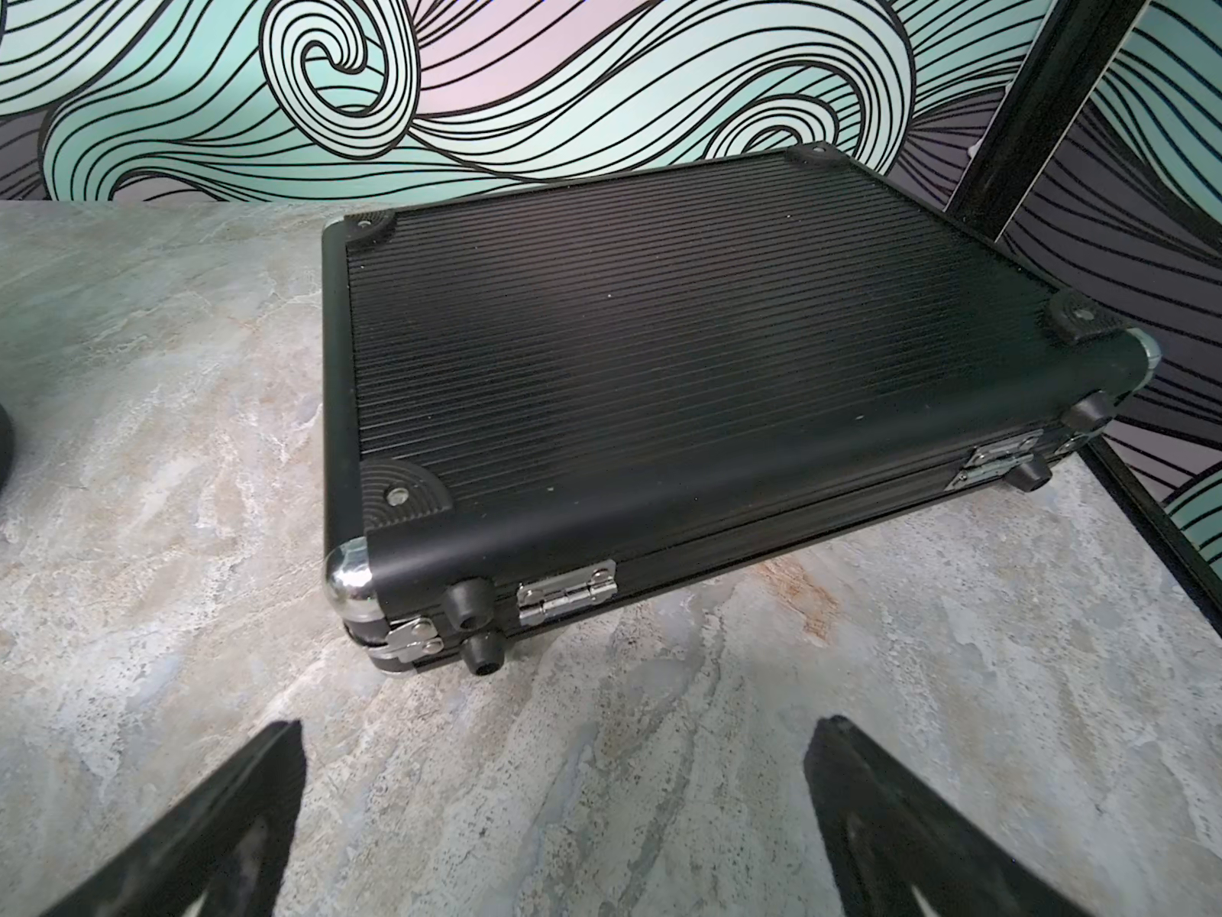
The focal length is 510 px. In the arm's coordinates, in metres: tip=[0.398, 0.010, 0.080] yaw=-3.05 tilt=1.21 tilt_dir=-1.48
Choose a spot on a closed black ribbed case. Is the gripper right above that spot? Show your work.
Closed black ribbed case: pixel (673, 382)
Spot straight below the gripper: (546, 830)
Offset right in the image: about 0.044 m
Offset up in the image: about 0.115 m
Image right, in the arm's axes = (cos(yaw), sin(yaw)) = (cos(-3.05), sin(-3.05)) = (-0.996, -0.091)
Image up, in the arm's axes = (-sin(yaw), cos(yaw)) = (0.091, -0.996)
Move = offset right * image right + offset up * image up = 0.044 * (-0.996, -0.091) + 0.115 * (0.091, -0.996) = (-0.033, -0.119) m
Target = tip + move = (0.398, 0.010) + (-0.033, -0.119) = (0.365, -0.109) m
Length of the move = sqrt((-0.033)^2 + (-0.119)^2) = 0.123 m
Lined up (within 0.02 m)? 0.123 >= 0.02, so no
